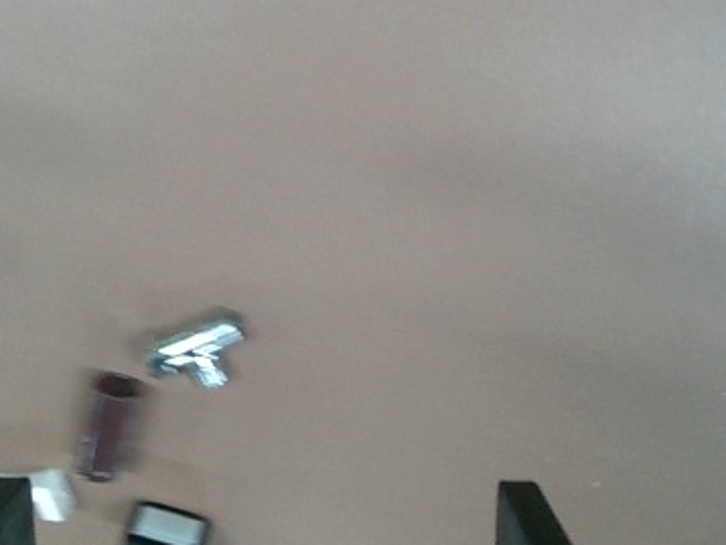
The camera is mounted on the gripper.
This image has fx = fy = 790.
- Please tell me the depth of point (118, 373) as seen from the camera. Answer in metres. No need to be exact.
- about 0.48 m
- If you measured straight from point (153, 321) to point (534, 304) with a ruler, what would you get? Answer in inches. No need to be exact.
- about 9 in
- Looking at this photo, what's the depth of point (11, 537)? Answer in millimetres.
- about 140 mm
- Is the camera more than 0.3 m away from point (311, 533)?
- yes
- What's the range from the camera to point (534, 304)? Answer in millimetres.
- about 477 mm
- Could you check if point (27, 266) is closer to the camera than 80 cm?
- yes
